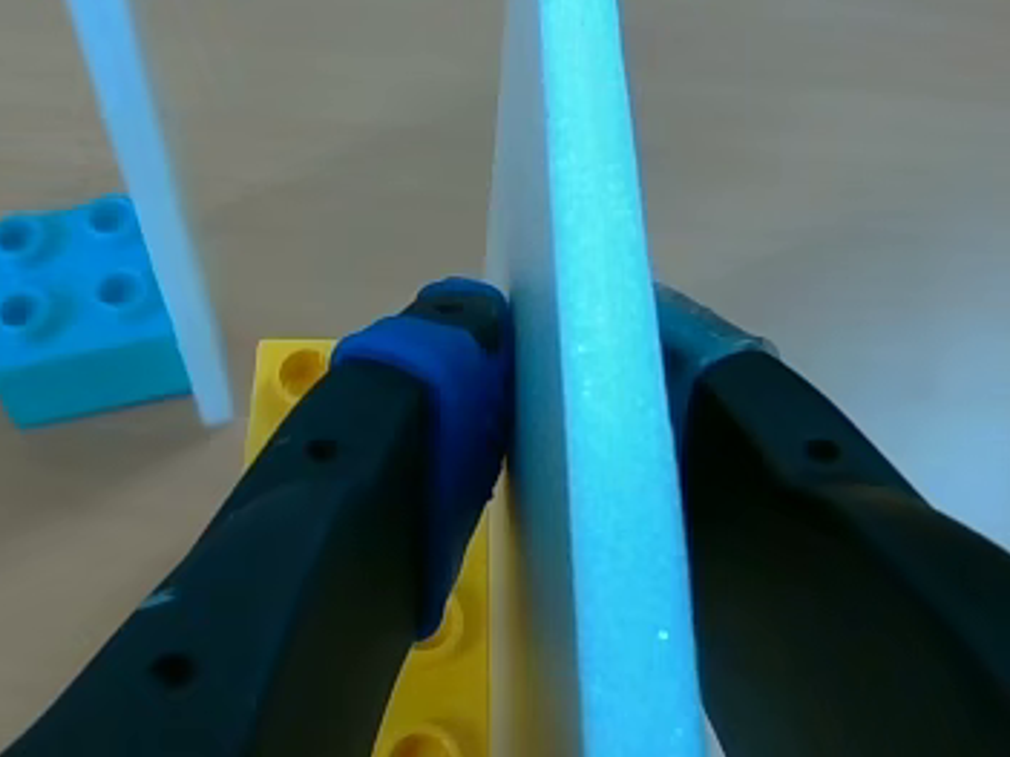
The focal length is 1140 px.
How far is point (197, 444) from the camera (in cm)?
19.9
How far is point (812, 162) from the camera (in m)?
0.244
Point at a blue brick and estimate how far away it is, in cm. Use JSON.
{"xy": [82, 309], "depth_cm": 18.6}
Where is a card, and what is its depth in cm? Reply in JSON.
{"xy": [591, 289], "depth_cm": 8.5}
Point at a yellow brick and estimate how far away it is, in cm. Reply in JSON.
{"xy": [427, 732], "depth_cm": 13.3}
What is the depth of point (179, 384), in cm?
20.0
